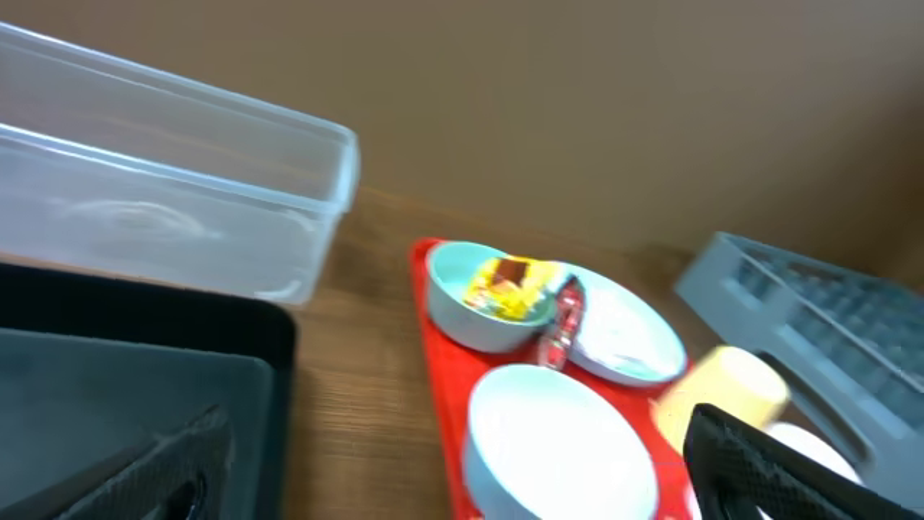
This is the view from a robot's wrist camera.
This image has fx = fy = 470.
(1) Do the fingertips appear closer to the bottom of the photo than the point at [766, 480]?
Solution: No
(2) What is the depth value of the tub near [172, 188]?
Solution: 0.292 meters
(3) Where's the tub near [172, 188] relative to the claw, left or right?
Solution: Left
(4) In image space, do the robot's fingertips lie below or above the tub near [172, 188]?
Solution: Below
